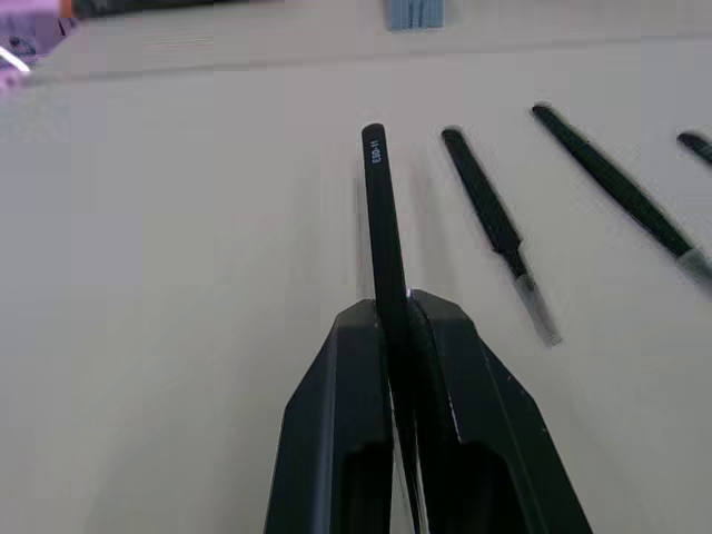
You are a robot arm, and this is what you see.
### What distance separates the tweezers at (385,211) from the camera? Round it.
Approximately 5 inches

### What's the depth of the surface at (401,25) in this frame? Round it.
Approximately 11 inches

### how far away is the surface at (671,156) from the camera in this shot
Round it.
Approximately 7 inches

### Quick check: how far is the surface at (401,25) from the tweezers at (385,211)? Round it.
Approximately 9 inches

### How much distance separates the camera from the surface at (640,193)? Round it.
Approximately 6 inches

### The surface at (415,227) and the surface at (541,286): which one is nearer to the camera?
The surface at (541,286)

